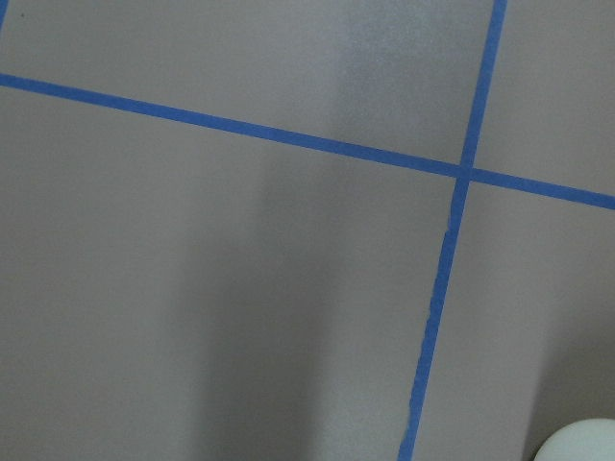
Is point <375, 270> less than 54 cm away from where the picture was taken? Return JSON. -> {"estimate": true}
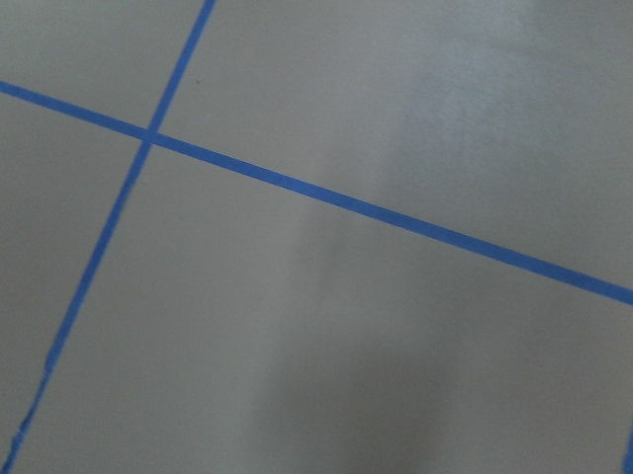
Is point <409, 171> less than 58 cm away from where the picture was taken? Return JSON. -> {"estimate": true}
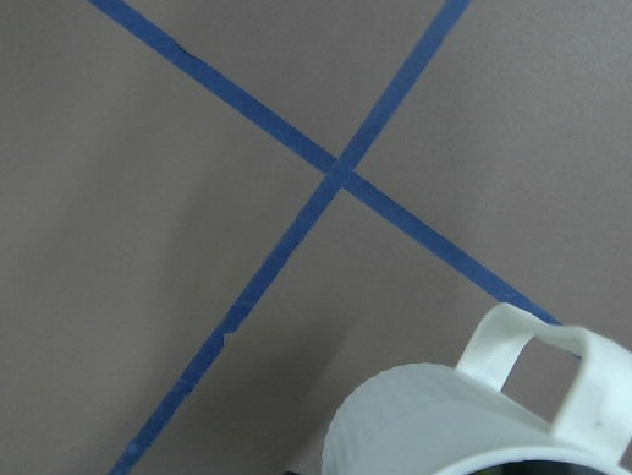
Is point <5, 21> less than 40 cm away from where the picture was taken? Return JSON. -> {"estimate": true}
